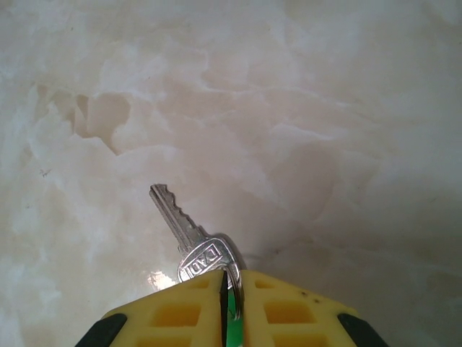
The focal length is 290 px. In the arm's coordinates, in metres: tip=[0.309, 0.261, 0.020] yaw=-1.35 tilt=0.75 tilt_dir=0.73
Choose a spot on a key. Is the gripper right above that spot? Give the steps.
Key: at (206, 261)
Where the gripper would land: (242, 279)
Gap right in the image ~ -0.014 m
Gap up in the image ~ 0.005 m
Image right, in the arm's axes = (cos(yaw), sin(yaw)) = (cos(-1.35), sin(-1.35)) = (0.219, -0.976)
Image up, in the arm's axes = (-sin(yaw), cos(yaw)) = (0.976, 0.219)
Move = gap right * image right + gap up * image up = -0.014 * (0.219, -0.976) + 0.005 * (0.976, 0.219) = (0.002, 0.015) m
Target = tip + move = (0.309, 0.261) + (0.002, 0.015) = (0.311, 0.276) m
Distance to move = sqrt(0.002**2 + 0.015**2) = 0.015 m
Lined up (within 0.02 m)? 0.015 < 0.02, so yes
